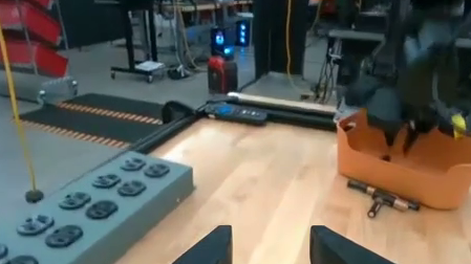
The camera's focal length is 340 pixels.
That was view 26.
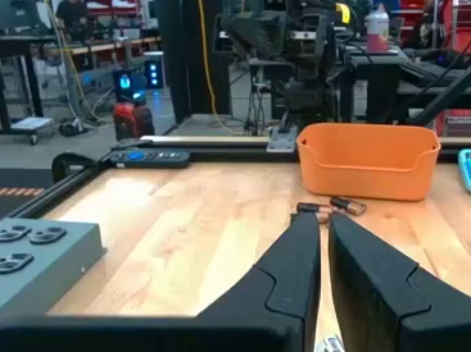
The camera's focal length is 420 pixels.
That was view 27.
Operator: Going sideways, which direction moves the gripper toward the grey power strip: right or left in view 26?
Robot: Left
